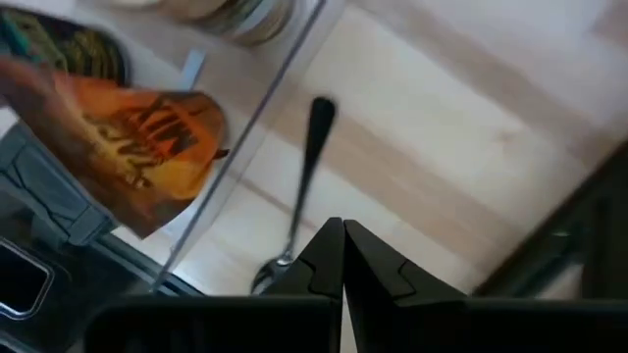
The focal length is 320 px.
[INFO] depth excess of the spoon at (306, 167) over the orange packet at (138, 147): 7 cm
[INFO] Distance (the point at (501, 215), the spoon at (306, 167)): 13 cm
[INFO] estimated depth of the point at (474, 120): 19 cm
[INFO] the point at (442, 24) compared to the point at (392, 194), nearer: the point at (442, 24)
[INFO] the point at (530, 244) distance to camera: 20 cm
